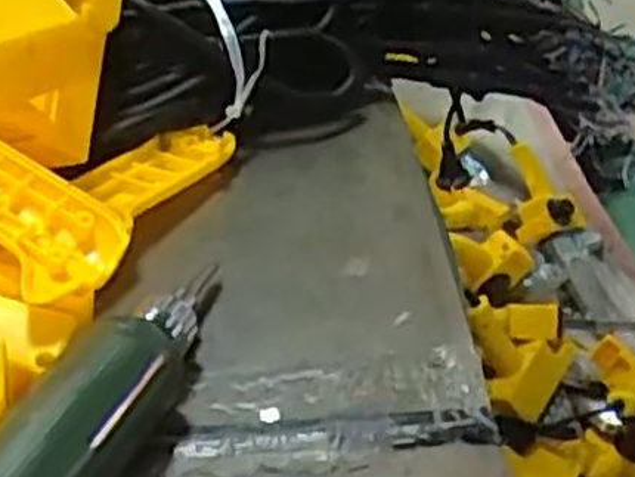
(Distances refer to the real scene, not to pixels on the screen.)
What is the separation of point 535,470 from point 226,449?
0.893m

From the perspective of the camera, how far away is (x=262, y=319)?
1.391ft

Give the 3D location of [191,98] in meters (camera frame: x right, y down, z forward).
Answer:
(-0.064, -0.071, 0.520)

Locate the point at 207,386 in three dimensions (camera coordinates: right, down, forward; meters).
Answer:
(-0.041, 0.055, 0.391)

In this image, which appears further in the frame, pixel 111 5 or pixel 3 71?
pixel 111 5

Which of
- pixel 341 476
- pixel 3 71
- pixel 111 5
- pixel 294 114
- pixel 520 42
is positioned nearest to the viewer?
pixel 341 476

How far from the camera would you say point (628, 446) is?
1305 mm

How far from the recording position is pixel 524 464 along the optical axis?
1.185m

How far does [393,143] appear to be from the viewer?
53.9 centimetres

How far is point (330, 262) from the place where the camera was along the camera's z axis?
454 millimetres

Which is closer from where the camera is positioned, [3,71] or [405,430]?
[405,430]

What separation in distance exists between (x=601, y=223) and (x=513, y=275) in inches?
15.02

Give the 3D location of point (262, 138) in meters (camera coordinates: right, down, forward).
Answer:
(-0.029, -0.053, 0.542)

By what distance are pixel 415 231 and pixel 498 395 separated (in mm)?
788

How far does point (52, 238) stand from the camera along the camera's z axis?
1.305 feet

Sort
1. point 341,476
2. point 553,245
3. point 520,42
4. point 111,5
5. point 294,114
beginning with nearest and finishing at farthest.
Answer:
point 341,476 < point 111,5 < point 294,114 < point 520,42 < point 553,245

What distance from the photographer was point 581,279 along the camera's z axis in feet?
5.328

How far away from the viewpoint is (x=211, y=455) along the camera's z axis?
14.18 inches

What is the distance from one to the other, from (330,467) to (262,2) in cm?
28.1

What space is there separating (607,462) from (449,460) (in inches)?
39.22

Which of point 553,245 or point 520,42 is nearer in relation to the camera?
point 520,42

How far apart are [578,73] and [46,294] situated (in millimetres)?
421

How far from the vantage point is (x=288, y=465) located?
0.357 metres
